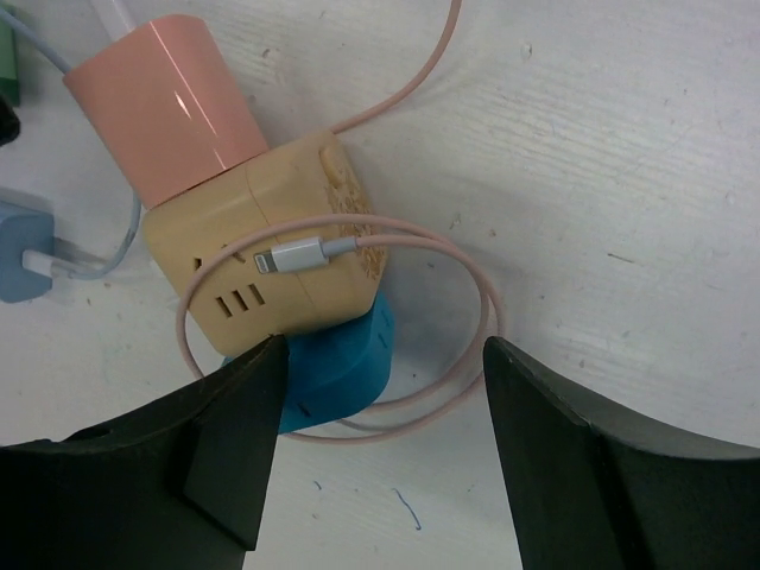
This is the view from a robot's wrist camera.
Spin the picture a full turn in its own plane. Which side of the blue block seen at (27, 228) is the beige socket cube seen at (304, 178) on then, right or left?
Answer:
right
Flicking between left and right images of a stereo camera here, which would appear to jump more: the blue plug seen at (339, 371) or the blue block seen at (27, 228)?
Answer:
the blue plug
Suppose a bug flipped the camera feed horizontally. Would the beige socket cube seen at (304, 178) then show up to the left or right of the blue block seen at (27, 228)?
Answer:
left
Suppose you skip the blue plug seen at (339, 371) except when it is farther from the camera than the blue block seen at (27, 228). Do you skip the blue plug seen at (339, 371)?
Answer:
yes
Printing this photo line by line beginning at the top, would the blue plug seen at (339, 371) start printing later than the beige socket cube seen at (304, 178)?
Answer:
yes
